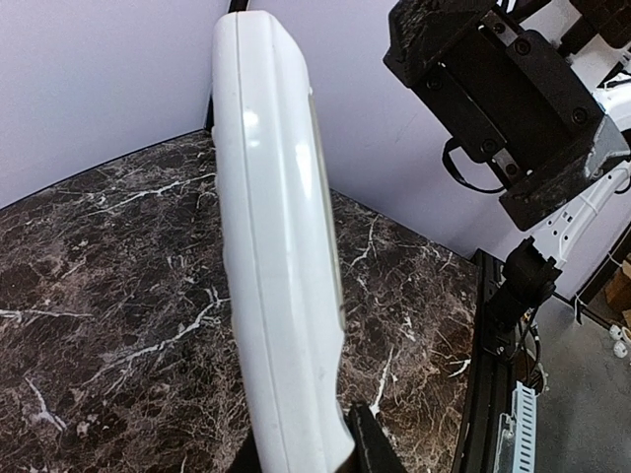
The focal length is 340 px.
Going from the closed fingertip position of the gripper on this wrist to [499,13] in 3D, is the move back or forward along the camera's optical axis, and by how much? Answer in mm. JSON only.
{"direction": "forward", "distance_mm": 26}

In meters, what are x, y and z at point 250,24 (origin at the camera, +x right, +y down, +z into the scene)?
(-0.012, -0.047, 0.063)

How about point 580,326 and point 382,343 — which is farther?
point 580,326

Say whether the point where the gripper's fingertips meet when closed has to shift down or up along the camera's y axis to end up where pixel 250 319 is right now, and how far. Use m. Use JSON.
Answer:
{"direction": "up", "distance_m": 0.040}

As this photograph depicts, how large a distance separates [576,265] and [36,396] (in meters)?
0.934

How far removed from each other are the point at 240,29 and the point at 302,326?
6.3 cm

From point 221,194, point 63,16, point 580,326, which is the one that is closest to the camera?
point 221,194

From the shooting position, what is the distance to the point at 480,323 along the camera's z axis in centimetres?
48.5

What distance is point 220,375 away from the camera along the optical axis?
317 millimetres

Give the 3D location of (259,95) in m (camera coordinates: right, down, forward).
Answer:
(-0.009, -0.028, 0.061)

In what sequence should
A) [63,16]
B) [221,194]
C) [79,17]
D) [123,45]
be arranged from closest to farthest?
[221,194] → [63,16] → [79,17] → [123,45]

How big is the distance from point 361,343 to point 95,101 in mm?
590

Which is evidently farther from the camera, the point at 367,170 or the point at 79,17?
the point at 367,170

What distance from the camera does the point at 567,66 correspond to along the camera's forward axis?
10.4 centimetres

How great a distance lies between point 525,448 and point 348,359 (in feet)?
0.891

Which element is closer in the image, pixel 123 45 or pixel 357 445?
pixel 357 445

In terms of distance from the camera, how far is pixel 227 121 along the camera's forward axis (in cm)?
6.1

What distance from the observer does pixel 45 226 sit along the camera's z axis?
0.389m

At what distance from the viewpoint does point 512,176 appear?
0.469ft

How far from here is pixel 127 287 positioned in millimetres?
363

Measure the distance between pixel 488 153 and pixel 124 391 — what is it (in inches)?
13.55

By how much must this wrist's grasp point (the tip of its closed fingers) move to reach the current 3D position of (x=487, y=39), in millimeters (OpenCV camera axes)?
(83, -148, 34)

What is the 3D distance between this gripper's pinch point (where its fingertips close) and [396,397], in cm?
30.3

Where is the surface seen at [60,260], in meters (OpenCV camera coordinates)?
(-0.318, 0.029, 0.355)

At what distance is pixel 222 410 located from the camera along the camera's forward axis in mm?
287

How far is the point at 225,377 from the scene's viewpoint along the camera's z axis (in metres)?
0.316

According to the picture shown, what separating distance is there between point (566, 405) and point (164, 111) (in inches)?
37.29
